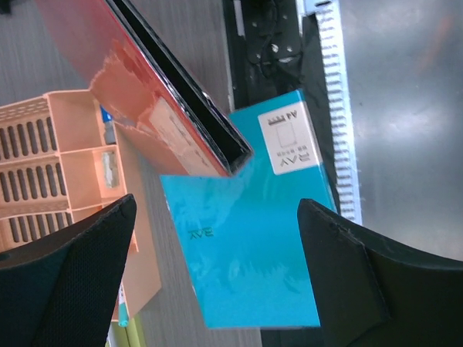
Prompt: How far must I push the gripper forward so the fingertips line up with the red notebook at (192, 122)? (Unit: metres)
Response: 0.036 metres

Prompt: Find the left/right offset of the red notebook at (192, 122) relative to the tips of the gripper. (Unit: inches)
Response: 0.6 inches left

